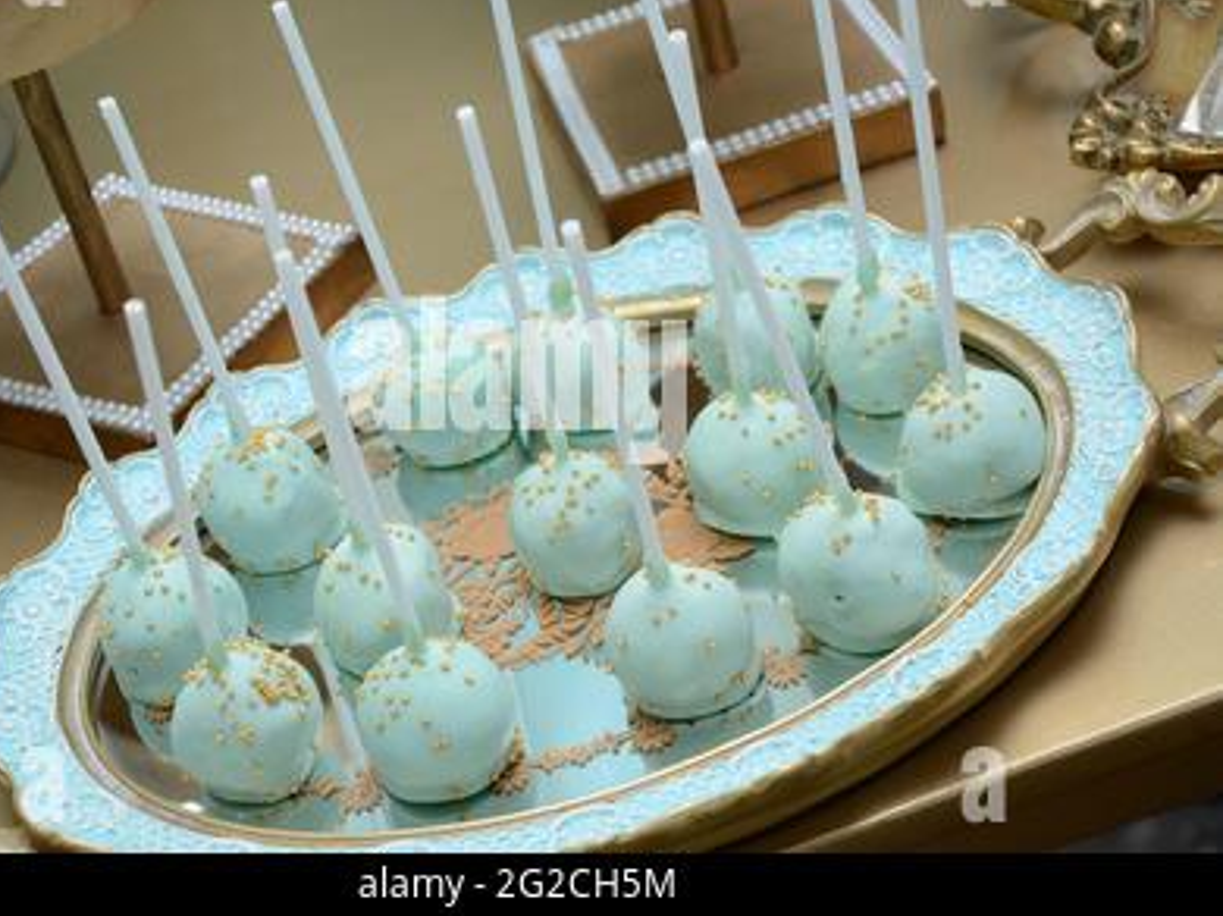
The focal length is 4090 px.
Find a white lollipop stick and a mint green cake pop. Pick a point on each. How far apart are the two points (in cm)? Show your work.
White lollipop stick: pixel (343, 431), depth ≈ 99.8 cm
Mint green cake pop: pixel (249, 726), depth ≈ 101.7 cm
Offset across the image ≈ 7.7 cm
Depth offset = 101.7 - 99.8 = 1.9 cm
Total distance = √(offset across the image² + depth offset²) = √(7.7² + 1.9²) = 7.9 cm
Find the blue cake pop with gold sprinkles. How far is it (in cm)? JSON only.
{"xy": [424, 679], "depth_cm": 100.8}
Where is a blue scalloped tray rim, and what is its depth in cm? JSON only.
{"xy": [656, 801], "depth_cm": 99.4}
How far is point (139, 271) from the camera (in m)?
1.267
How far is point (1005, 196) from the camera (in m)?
1.208
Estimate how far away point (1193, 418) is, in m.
1.049
